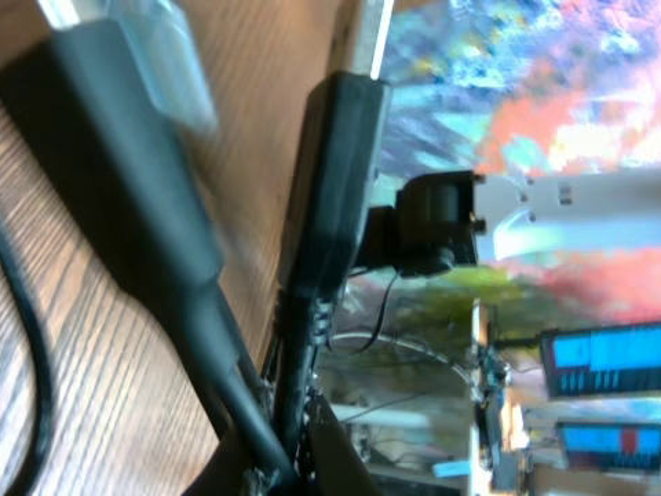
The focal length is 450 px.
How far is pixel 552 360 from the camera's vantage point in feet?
4.706

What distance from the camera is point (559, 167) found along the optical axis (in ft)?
3.357

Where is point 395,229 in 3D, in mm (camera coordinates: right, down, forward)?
(57, -16, 403)

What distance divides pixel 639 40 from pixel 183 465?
91.6 centimetres

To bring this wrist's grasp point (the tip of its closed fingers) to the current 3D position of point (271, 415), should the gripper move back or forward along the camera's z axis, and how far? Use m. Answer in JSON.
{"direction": "back", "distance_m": 0.018}

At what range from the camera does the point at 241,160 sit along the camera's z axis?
377 mm

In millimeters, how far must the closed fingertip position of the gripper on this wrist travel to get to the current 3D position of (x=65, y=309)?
187

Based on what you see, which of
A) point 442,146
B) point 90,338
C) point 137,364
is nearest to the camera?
point 90,338

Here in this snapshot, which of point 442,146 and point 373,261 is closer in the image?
point 373,261

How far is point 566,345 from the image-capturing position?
1364 mm

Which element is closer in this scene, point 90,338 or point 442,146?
point 90,338

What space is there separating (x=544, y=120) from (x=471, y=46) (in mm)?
227

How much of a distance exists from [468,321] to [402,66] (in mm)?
923

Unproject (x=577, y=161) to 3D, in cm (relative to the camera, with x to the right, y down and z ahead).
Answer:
(52.9, -18.5, 100.2)

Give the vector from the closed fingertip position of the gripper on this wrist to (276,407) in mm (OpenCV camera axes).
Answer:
(-1, -5, -15)

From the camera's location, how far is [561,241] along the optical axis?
1.196ft

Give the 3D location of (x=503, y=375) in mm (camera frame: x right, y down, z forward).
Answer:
(526, 391, 1412)

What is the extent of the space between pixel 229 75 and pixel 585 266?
3.767ft

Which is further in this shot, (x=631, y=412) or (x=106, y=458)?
(x=631, y=412)

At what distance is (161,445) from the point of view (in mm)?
279

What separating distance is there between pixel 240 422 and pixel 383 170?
1.109 meters

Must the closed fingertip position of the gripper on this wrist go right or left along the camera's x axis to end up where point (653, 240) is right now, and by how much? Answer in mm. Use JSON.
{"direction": "right", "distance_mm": 246}

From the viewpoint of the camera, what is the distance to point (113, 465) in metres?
0.246

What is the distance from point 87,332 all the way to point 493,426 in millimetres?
1394

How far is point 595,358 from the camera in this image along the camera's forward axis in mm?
1388

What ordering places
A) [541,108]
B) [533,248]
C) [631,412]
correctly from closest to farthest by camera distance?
[533,248] → [541,108] → [631,412]

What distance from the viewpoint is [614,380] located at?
57.12 inches
